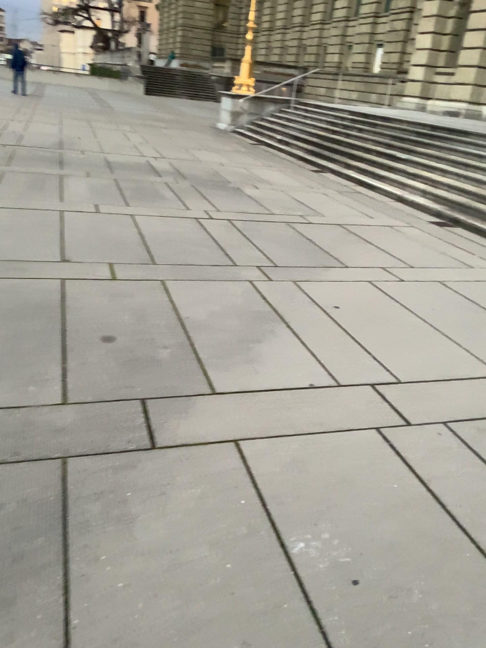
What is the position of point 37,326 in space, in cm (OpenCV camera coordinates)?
(-124, 6, 325)

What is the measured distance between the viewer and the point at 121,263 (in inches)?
175

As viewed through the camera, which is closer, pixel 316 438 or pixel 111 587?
pixel 111 587

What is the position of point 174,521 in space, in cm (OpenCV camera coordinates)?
(-25, 74, 195)

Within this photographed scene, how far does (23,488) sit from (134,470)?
0.42 m

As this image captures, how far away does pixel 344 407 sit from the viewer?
9.29 ft

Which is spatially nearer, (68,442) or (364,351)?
(68,442)

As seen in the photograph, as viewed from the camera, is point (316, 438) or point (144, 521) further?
point (316, 438)

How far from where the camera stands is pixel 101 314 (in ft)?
11.6

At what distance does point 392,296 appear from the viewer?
14.8 feet

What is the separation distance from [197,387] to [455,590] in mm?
1503

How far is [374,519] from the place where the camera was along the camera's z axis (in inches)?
82.3

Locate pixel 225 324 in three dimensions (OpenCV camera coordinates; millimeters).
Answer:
(-113, 48, 3607)

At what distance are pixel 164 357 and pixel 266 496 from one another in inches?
47.1

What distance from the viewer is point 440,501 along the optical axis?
7.30 ft

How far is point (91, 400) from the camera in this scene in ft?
8.54

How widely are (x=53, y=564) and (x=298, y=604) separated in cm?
80

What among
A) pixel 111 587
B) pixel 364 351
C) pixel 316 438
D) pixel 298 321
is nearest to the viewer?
pixel 111 587

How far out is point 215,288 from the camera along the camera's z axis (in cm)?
419

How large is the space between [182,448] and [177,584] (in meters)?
0.70

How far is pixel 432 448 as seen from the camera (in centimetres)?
257

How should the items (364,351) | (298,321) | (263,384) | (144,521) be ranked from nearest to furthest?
(144,521)
(263,384)
(364,351)
(298,321)

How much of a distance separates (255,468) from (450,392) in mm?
1431
